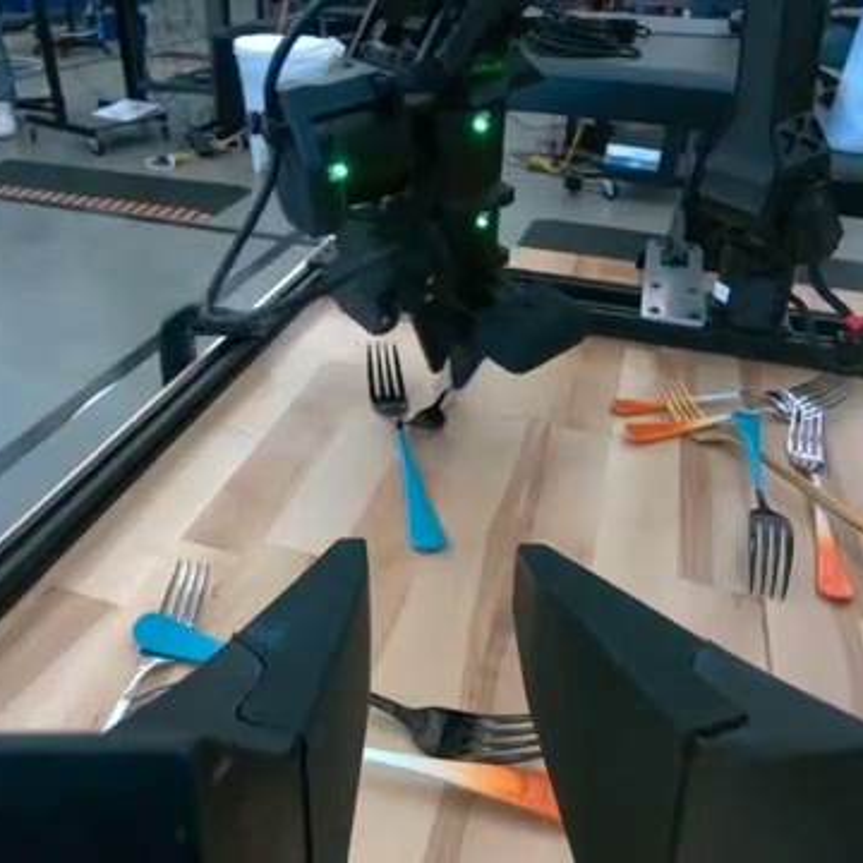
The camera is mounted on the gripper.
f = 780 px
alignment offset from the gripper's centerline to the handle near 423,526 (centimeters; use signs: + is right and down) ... [1.6, 14.0]
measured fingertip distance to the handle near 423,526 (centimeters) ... 33.0
